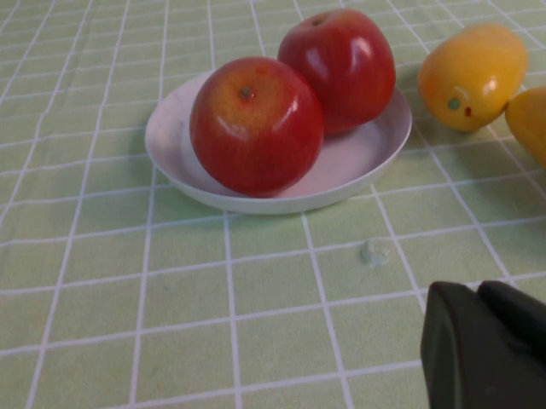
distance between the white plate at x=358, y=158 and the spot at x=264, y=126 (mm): 98
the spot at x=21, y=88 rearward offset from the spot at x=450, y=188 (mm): 158
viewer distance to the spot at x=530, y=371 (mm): 78
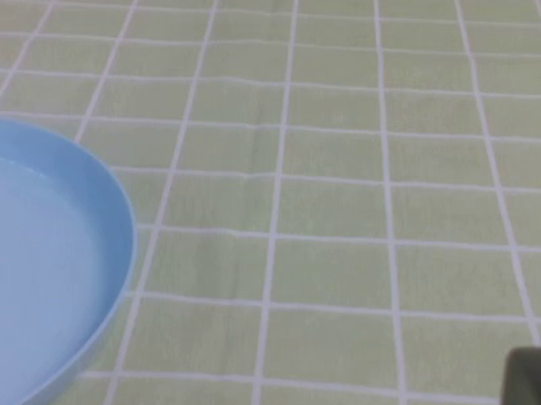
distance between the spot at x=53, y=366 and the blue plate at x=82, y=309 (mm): 28
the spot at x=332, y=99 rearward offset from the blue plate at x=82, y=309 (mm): 126
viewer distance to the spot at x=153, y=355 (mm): 297
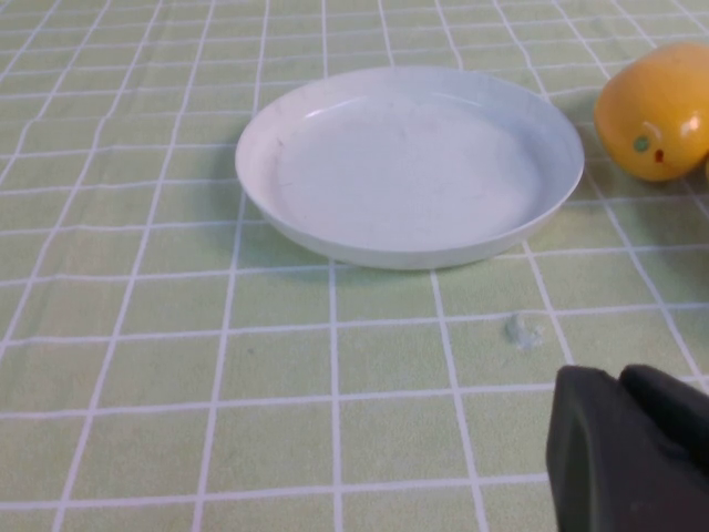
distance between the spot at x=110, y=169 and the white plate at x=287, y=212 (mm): 122
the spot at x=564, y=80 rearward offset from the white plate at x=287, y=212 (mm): 99
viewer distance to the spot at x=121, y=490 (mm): 243
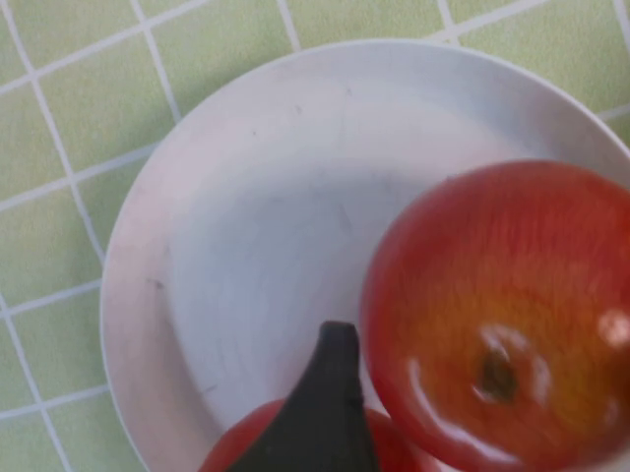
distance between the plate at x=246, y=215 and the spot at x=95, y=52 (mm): 81
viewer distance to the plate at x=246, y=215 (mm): 209
